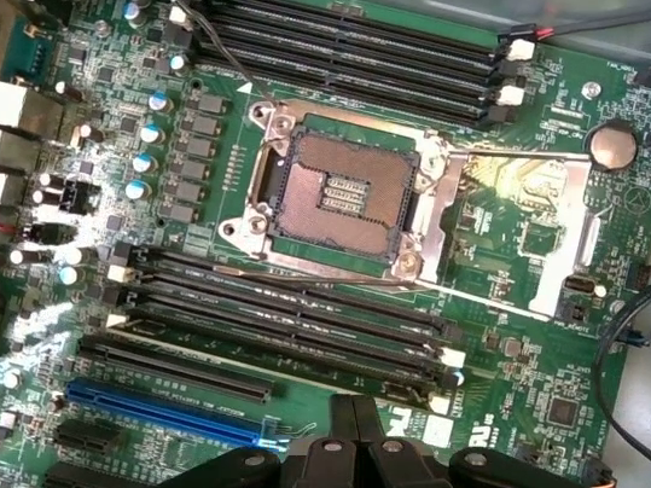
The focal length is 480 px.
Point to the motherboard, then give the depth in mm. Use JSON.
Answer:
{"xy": [535, 239], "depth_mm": 220}

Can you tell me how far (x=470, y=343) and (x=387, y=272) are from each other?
5.1cm

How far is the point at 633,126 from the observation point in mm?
218

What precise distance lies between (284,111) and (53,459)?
196 mm

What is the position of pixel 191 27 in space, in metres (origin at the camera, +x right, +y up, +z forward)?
(-0.059, 0.096, 0.206)

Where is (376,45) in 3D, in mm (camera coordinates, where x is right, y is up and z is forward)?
(23, 92, 217)

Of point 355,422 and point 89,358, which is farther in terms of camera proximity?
point 89,358

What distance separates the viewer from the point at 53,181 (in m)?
0.211

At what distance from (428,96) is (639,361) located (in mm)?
164

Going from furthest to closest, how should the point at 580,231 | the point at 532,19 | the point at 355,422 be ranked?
the point at 532,19
the point at 580,231
the point at 355,422

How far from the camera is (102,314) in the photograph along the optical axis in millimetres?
222

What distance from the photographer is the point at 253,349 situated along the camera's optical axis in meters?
0.209

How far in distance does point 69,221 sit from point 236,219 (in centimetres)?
8.0

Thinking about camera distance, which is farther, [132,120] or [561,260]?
[132,120]

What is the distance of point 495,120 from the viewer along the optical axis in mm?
200

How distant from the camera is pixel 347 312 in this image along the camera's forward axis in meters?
0.219

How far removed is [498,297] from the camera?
0.220 m

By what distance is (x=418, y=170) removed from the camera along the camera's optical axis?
21.9 cm
